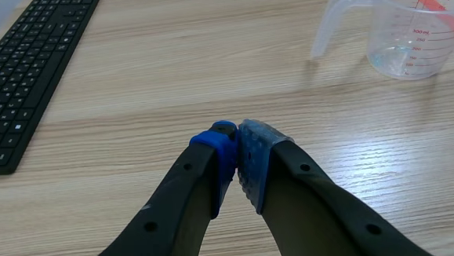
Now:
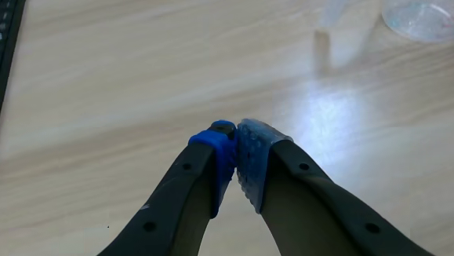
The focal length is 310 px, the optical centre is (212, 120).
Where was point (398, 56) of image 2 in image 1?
[374, 87]
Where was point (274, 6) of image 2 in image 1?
[280, 38]
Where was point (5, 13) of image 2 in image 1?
[74, 24]
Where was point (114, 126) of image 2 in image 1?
[131, 111]
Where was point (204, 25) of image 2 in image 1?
[219, 47]
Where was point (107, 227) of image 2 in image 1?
[107, 178]
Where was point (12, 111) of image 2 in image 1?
[62, 92]
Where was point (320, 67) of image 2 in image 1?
[303, 88]
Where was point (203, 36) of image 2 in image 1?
[216, 55]
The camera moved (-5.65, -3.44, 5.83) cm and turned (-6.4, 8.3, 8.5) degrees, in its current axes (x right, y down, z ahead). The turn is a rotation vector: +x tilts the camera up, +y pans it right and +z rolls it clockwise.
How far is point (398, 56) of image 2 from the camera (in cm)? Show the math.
Match in image 1: (374, 87)
Lens distortion: small
Without the rotation = (374, 87) rotated by (6.4, -8.3, -8.5) degrees = (315, 35)
Shift in x = 315 − 398 = -83 px
Pixels from centre = 315 − 212 = 103 px
Depth = (focal length × move right − pixels from centre × move ahead) / shift = (310 × (-5.65) − 103 × 5.83) / (-83) = (-1751.5 − 600.49) / (-83) = -2351.99 / (-83) = 28.3 cm
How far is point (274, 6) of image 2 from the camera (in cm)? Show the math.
Match in image 1: (280, 38)
Lens distortion: small
Without the rotation = (280, 38) rotated by (6.4, -8.3, -8.5) degrees = (220, -5)
Shift in x = 220 − 274 = -54 px
Pixels from centre = 220 − 212 = 8 px
Depth = (focal length × move right − pixels from centre × move ahead) / shift = (310 × (-5.65) − 8 × 5.83) / (-54) = (-1751.5 − 46.64) / (-54) = -1798.14 / (-54) = 33.3 cm
